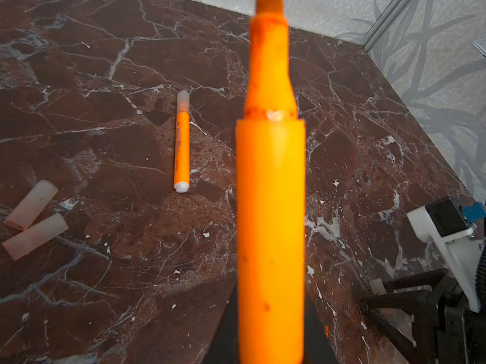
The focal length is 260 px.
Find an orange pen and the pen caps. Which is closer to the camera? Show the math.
Orange pen: at (270, 217), depth ≈ 5.2 cm
Pen caps: at (36, 235), depth ≈ 19.6 cm
Depths: 5.2 < 19.6
Closer to the camera: orange pen
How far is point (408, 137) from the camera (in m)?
0.609
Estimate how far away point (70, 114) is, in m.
0.268
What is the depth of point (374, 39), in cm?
82.6
